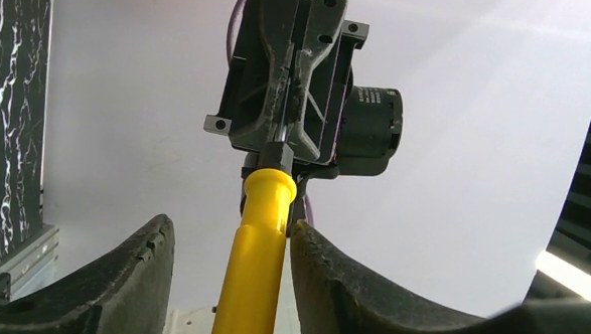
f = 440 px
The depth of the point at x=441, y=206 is 87.2cm.
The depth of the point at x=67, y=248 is 81.5cm.
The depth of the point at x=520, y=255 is 91.7cm.
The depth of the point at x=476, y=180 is 86.8cm.
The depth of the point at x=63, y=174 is 77.9cm.
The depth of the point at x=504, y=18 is 80.5cm.
